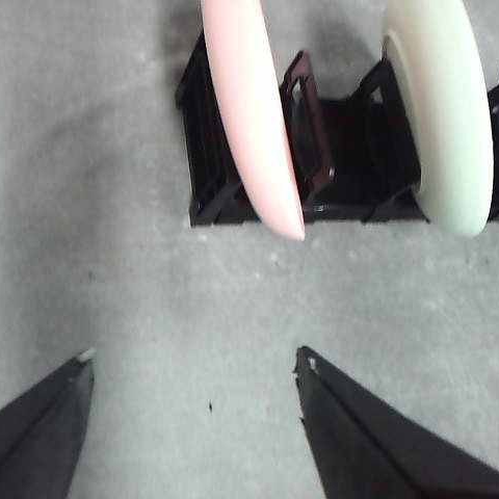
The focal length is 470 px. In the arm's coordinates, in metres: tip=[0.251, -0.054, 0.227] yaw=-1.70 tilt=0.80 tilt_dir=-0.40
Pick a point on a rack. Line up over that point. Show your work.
Rack: at (214, 156)
Where the gripper would land: (114, 419)
Gap right in the image ≈ 0.049 m
Gap up in the image ≈ 0.163 m
Image right, in the arm's axes = (cos(yaw), sin(yaw)) = (cos(-1.70), sin(-1.70)) = (-0.129, -0.992)
Image up, in the arm's axes = (-sin(yaw), cos(yaw)) = (0.992, -0.129)
Move = gap right * image right + gap up * image up = 0.049 * (-0.129, -0.992) + 0.163 * (0.992, -0.129) = (0.155, -0.070) m
Goal = tip + move = (0.251, -0.054) + (0.155, -0.070) = (0.406, -0.124) m
Length of the move = sqrt(0.155^2 + (-0.070)^2) = 0.170 m
Lined up to begin with (within 0.02 m)? 0.170 >= 0.02, so no
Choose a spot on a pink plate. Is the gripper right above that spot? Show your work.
Pink plate: at (251, 115)
Where the gripper would land: (114, 419)
Gap right in the image ≈ 0.042 m
Gap up in the image ≈ 0.132 m
Image right, in the arm's axes = (cos(yaw), sin(yaw)) = (cos(-1.70), sin(-1.70)) = (-0.129, -0.992)
Image up, in the arm's axes = (-sin(yaw), cos(yaw)) = (0.992, -0.129)
Move = gap right * image right + gap up * image up = 0.042 * (-0.129, -0.992) + 0.132 * (0.992, -0.129) = (0.126, -0.059) m
Goal = tip + move = (0.251, -0.054) + (0.126, -0.059) = (0.377, -0.113) m
Length of the move = sqrt(0.126^2 + (-0.059)^2) = 0.139 m
Lined up (within 0.02 m)? 0.139 >= 0.02, so no
